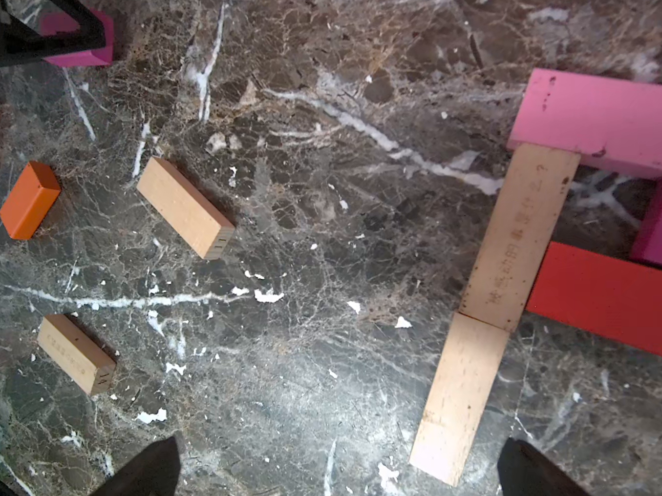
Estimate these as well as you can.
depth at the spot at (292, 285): 20.2 cm
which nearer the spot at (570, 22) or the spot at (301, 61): the spot at (570, 22)
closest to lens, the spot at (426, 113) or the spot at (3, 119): the spot at (426, 113)
